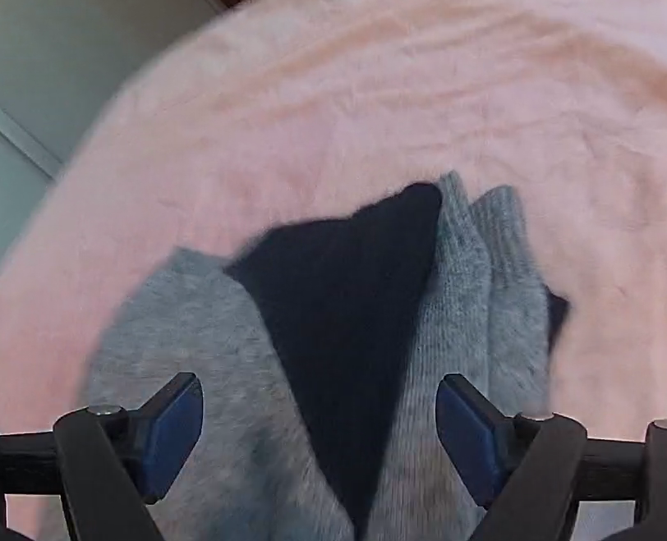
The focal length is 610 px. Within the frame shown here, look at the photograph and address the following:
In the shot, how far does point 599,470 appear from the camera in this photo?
82mm

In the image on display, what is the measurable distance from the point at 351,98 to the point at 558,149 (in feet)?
0.54

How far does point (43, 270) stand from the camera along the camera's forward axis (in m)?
0.52

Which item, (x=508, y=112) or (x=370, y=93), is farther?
(x=370, y=93)

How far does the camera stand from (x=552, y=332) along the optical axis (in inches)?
7.58

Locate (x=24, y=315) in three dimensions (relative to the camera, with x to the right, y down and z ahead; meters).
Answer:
(-0.271, 0.042, 0.488)

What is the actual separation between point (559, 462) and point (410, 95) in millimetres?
284

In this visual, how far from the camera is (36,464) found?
8.2 centimetres

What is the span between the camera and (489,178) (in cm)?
25.8

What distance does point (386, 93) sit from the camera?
350 mm

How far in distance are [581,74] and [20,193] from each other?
2.970 feet

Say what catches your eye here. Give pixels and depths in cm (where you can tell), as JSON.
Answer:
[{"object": "bed", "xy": [654, 103], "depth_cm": 22.2}, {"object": "grey garment", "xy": [203, 341]}]

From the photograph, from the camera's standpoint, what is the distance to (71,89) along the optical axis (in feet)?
3.40

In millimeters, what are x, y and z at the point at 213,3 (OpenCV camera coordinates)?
(-305, -683, 1441)

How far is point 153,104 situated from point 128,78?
62.3 centimetres

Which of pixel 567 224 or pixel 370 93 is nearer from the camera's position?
pixel 567 224

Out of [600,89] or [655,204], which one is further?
[600,89]

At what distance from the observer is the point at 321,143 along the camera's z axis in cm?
35.9
